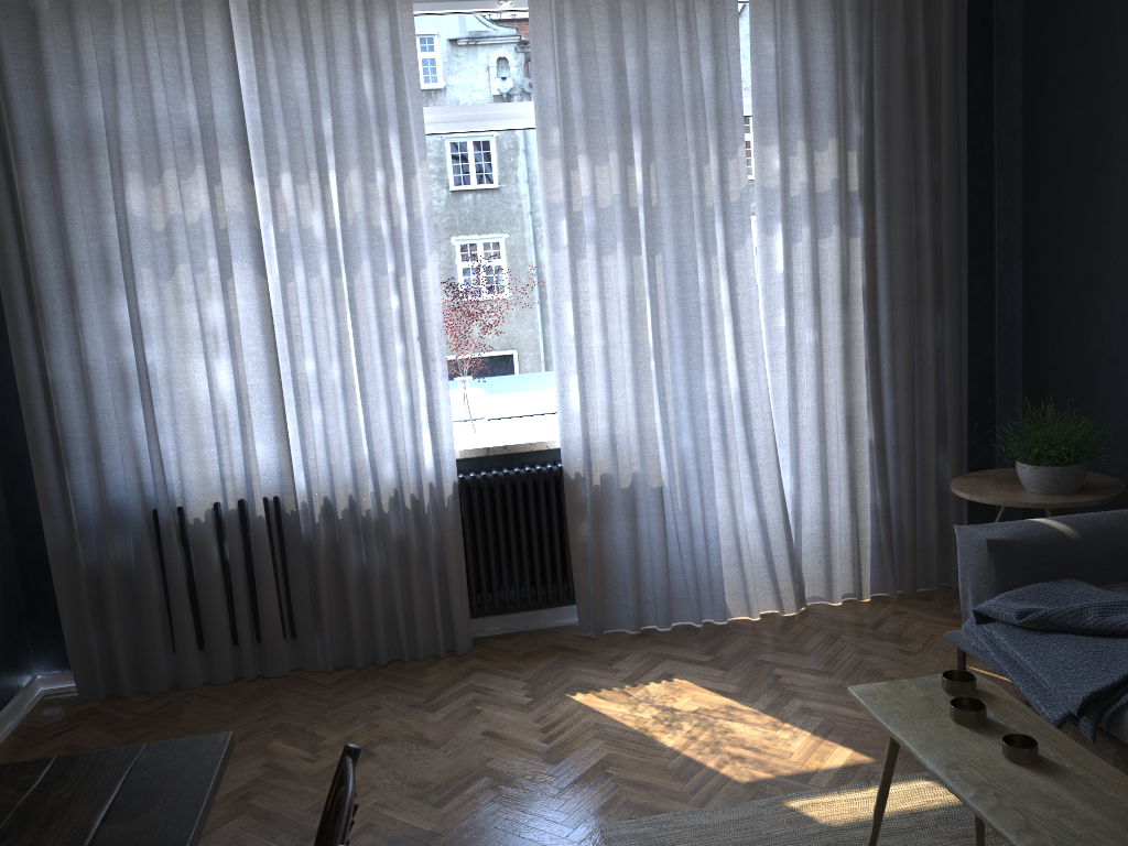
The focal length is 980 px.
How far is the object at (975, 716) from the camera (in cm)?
202.7
